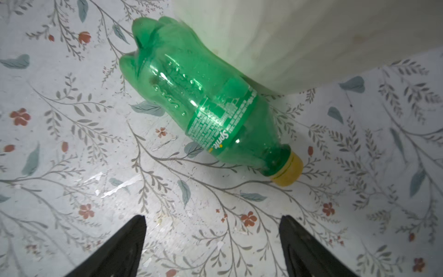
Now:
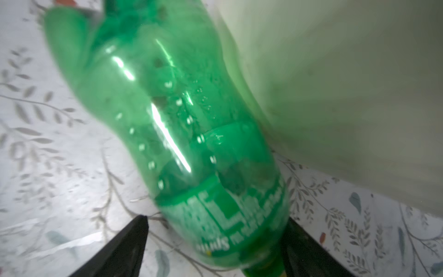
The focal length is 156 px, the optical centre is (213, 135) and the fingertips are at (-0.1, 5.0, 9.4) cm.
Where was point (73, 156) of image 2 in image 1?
[111, 129]
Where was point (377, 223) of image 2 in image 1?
[364, 128]
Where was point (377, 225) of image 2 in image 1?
[364, 130]
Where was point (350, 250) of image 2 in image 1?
[341, 156]
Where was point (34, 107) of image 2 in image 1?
[84, 105]
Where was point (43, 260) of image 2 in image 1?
[111, 196]
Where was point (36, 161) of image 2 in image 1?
[92, 137]
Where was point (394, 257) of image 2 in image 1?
[392, 155]
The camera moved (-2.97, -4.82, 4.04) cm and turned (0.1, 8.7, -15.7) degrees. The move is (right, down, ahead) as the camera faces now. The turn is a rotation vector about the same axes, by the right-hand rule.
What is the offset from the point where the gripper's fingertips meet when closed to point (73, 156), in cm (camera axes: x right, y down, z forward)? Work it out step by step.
Same point in image 1: (111, 129)
Lens distortion: small
With the camera's turn undone = (111, 129) rotated by (-0.1, -8.7, 15.7) degrees = (80, 94)
Shift in y = 94 - 156 = -62 px
Pixels from centre = 94 - 135 = -41 px
Depth = (focal length · move down - pixels from centre · move ahead) / shift = (156 · (-4.82) - (-41) · 4.04) / (-62) = (-751.92 - (-165.64)) / (-62) = -586.28 / (-62) = 9.5 cm
Right of the camera = (x - centre x) · depth / focal length = (73 - 213) · 9.5 / 156 = -8.5 cm
Down from the camera = (y - centre y) · depth / focal length = (156 - 135) · 9.5 / 156 = 1.3 cm
From the fingertips = (right, down, depth) - fingertips = (-8.5, 1.3, 9.5) - (-0.1, 5.0, 9.4) = (-8.4, -3.7, 0.1) cm
Would the fingertips close on that exact spot? no
